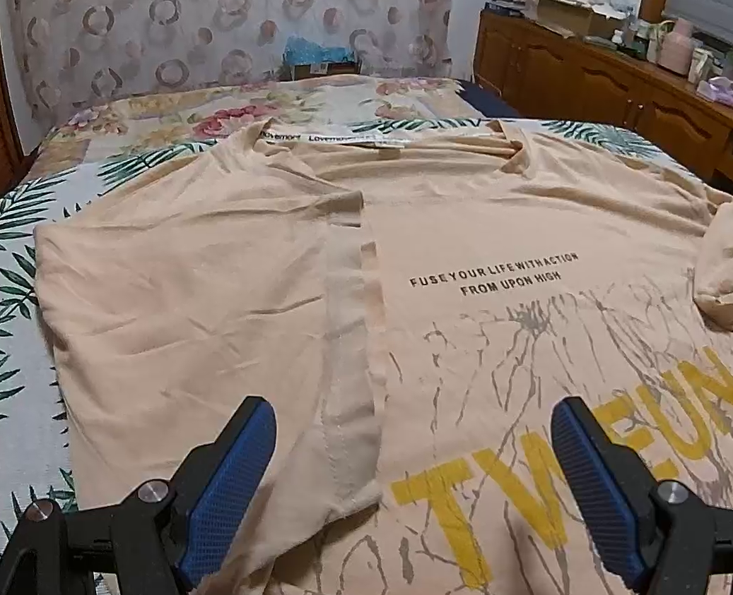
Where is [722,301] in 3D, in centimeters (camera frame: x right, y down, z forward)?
(21.4, 0.2, 20.2)

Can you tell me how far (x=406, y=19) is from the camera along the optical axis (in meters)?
1.85

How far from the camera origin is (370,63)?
6.449 feet

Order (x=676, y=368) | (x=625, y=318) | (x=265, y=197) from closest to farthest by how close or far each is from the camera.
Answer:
(x=676, y=368), (x=625, y=318), (x=265, y=197)

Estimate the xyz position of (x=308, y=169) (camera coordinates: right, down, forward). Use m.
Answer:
(-0.038, -0.082, 0.273)

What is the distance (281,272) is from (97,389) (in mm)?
101

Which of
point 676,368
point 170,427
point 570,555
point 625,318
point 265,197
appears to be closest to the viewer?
point 570,555

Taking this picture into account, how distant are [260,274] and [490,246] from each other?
123 mm

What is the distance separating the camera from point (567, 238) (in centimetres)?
24.5

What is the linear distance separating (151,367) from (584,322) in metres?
0.20

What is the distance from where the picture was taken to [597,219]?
0.27 m

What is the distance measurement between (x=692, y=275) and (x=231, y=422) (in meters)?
0.28

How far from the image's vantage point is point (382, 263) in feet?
0.71

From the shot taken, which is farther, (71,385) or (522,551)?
(71,385)

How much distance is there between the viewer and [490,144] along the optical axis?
327 millimetres

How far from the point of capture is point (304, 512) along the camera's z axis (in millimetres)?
125

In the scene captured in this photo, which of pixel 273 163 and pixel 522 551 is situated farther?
pixel 273 163

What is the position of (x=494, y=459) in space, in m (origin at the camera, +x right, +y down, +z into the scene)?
(0.044, 0.058, 0.143)

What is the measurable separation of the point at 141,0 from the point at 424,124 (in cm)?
191.7

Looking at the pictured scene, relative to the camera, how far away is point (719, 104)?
99.2 centimetres

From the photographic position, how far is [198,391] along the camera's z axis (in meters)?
0.15

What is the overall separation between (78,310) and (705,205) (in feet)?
1.45

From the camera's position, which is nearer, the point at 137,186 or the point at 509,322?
the point at 509,322
